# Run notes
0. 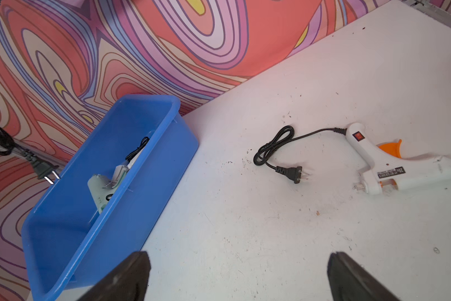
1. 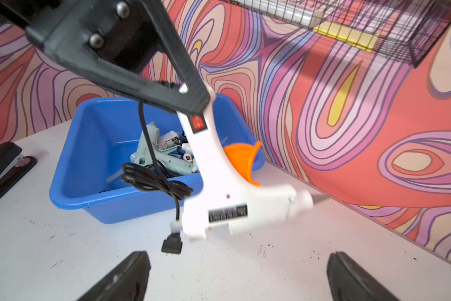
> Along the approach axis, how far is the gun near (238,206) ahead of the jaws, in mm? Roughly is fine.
44 millimeters
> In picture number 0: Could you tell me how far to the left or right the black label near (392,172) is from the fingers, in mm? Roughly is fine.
right: 200 millimeters
